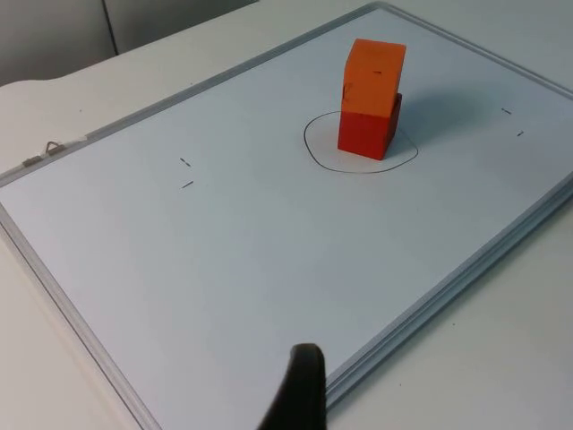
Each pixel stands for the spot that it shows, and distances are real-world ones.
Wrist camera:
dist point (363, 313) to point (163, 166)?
Just about 10.4 in.

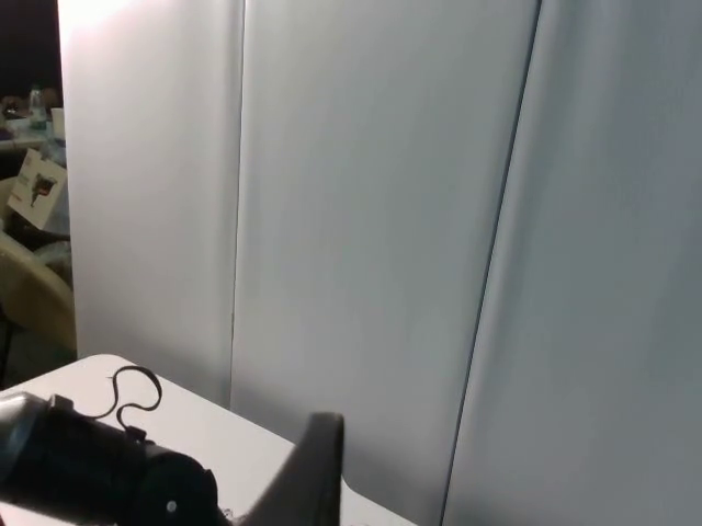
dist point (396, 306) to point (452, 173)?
Just about 7.5 in.

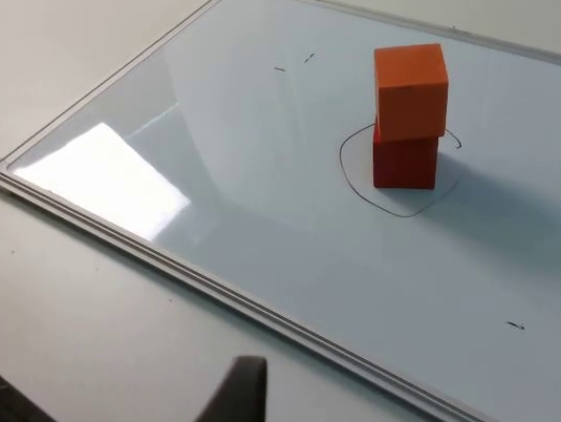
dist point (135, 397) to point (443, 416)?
Just about 8.0 in.

